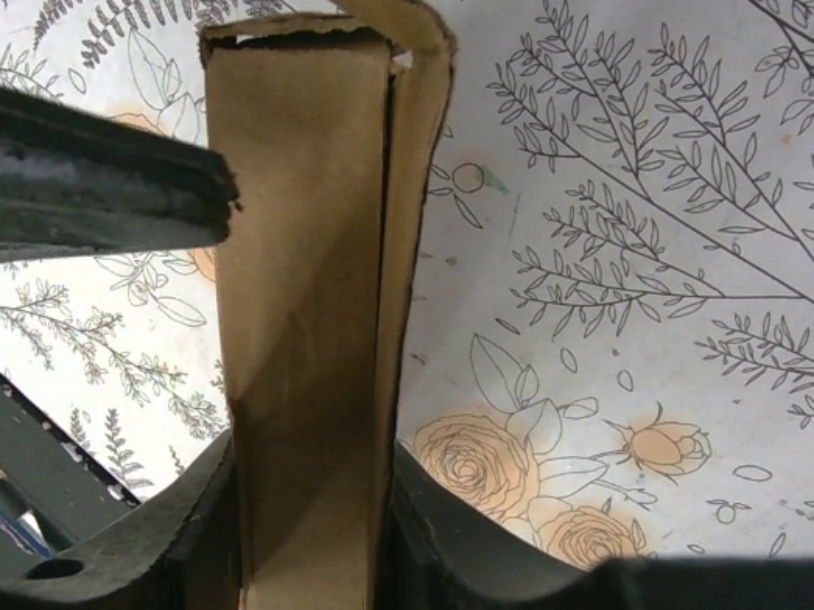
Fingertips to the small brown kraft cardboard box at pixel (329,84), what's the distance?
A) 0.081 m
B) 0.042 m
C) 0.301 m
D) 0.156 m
A
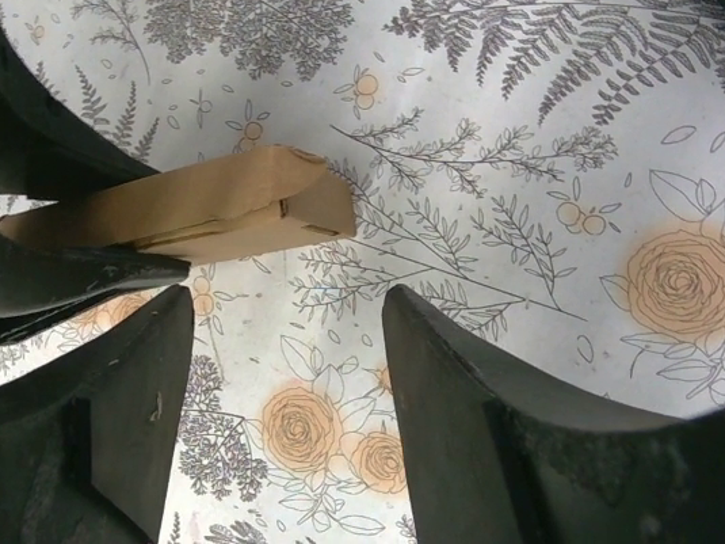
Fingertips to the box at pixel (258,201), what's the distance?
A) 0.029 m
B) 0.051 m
B
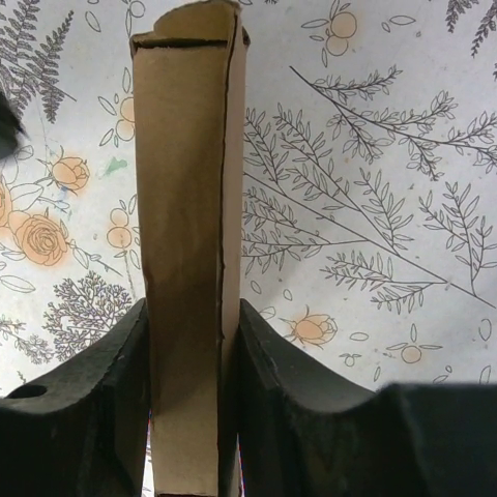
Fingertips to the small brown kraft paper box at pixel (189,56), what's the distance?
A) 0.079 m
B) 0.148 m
A
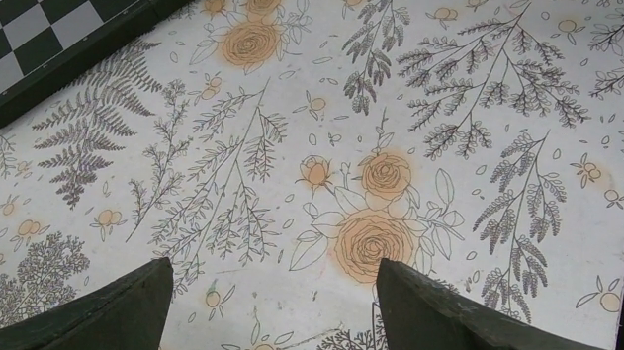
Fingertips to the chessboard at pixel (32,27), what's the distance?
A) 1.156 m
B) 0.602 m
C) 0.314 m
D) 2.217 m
C
